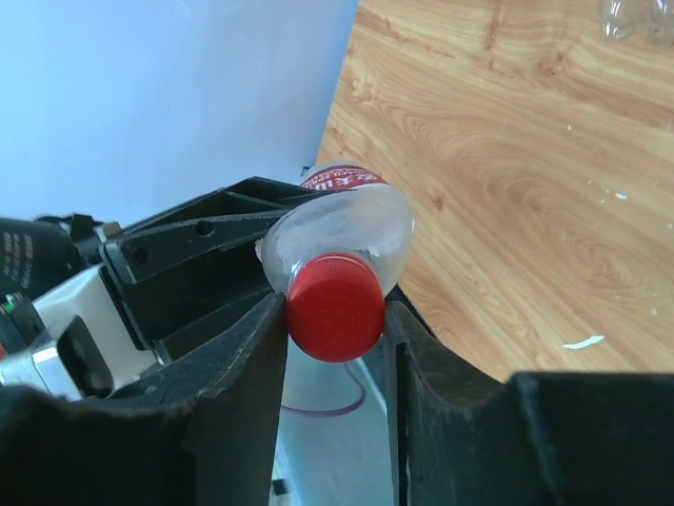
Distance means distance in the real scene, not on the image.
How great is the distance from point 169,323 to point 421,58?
0.422 meters

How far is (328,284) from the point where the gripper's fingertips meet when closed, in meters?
0.019

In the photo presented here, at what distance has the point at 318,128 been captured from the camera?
0.778 metres

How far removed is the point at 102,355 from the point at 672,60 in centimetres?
36.6

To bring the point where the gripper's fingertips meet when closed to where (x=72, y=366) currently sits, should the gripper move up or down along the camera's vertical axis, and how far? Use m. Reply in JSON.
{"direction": "down", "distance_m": 0.031}

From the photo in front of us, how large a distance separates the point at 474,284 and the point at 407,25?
1.090 feet

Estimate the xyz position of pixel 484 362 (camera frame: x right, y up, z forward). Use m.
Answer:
(0.135, -0.099, 0.405)

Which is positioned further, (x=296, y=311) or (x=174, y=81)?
(x=174, y=81)

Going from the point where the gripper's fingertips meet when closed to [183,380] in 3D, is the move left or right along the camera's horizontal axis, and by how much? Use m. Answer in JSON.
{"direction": "left", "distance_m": 0.027}

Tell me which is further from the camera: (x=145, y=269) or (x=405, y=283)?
(x=405, y=283)

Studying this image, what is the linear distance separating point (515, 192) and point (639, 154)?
0.348 feet

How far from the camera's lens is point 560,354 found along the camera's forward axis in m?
0.335

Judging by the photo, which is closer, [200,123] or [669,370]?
[669,370]

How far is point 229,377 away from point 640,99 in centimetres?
32.5

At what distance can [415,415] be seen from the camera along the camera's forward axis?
6.7 centimetres

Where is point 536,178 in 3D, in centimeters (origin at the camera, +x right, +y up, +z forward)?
(16.3, 6.1, 36.2)

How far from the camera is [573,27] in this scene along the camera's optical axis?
33.6cm

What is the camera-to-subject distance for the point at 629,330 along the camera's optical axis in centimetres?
28.9

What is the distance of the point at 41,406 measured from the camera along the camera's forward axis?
0.040 meters

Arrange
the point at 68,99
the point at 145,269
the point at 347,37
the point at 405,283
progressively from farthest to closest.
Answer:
the point at 347,37, the point at 68,99, the point at 405,283, the point at 145,269

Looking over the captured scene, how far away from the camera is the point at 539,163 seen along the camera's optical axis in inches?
14.15

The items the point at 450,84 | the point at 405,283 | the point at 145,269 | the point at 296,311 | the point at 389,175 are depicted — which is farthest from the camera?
the point at 389,175

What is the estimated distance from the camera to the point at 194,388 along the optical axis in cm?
7.6

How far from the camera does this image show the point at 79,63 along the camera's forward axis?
62.0 centimetres

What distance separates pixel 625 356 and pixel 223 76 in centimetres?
63.3

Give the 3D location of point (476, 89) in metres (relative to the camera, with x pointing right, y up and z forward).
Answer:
(0.136, 0.159, 0.432)

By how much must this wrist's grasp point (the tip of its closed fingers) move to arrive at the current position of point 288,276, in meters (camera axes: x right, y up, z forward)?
(-0.021, 0.007, 0.054)
